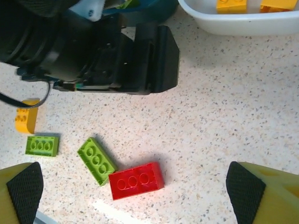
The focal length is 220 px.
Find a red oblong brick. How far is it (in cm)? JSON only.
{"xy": [136, 180], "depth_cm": 26.5}
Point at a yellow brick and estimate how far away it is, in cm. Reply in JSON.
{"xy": [26, 118], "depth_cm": 38.2}
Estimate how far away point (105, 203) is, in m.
0.299
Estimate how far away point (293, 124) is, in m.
0.227
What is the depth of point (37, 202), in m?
0.090
